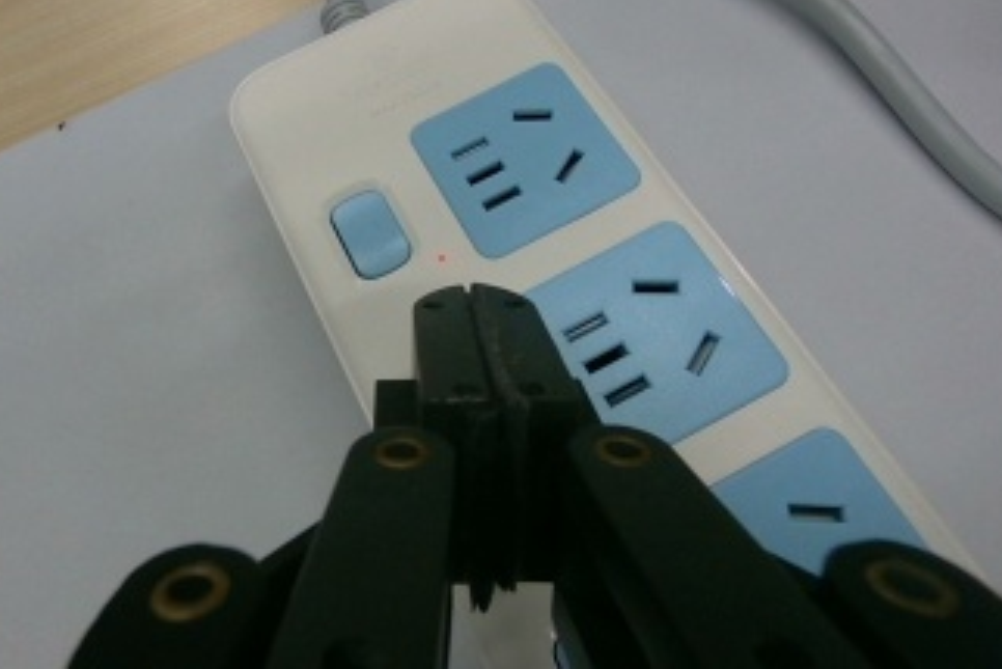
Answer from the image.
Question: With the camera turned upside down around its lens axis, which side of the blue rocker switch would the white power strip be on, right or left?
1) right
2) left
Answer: 2)

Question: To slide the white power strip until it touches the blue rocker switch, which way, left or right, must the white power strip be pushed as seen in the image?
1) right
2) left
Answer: 2)

